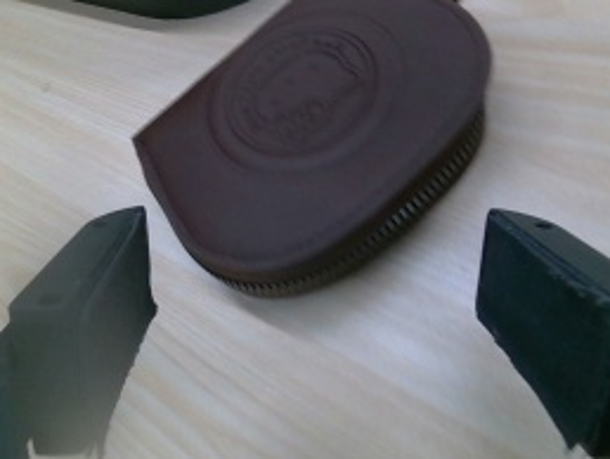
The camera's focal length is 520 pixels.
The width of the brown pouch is 10.6cm.
